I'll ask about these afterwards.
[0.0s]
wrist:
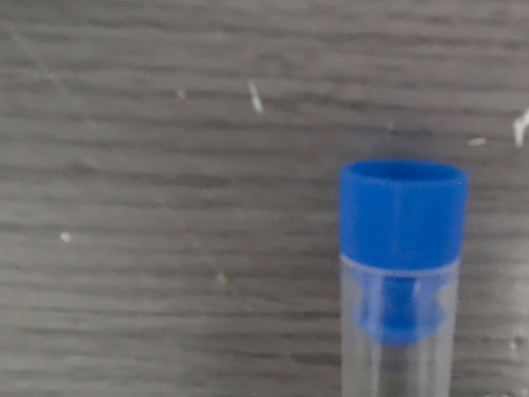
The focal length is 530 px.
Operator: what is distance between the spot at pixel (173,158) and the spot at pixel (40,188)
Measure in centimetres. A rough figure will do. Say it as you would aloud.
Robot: two centimetres
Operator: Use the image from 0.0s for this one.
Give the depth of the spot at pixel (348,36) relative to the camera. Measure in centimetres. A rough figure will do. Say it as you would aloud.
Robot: seven centimetres
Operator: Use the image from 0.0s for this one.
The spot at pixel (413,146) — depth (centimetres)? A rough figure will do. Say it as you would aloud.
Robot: seven centimetres
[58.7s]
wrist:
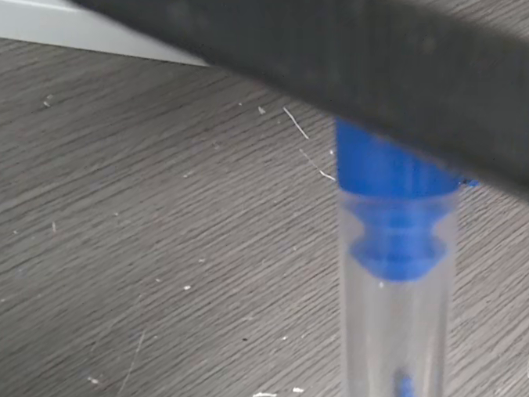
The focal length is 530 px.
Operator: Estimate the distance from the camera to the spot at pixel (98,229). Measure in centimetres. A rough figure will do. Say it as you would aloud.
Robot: twenty-two centimetres
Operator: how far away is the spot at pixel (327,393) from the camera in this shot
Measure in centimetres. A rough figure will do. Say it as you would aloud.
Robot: twenty-one centimetres
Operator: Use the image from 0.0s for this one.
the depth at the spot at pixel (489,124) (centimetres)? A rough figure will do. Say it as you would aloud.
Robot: seven centimetres
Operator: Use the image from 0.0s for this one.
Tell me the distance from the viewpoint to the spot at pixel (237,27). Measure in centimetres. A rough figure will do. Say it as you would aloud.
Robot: seven centimetres
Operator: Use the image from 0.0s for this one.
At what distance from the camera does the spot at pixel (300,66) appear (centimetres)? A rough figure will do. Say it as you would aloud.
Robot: seven centimetres
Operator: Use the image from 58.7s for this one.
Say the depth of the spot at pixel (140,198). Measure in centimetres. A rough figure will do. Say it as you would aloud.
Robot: twenty-three centimetres
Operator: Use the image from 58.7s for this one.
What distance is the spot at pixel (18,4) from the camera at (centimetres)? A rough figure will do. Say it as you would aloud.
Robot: twenty-two centimetres
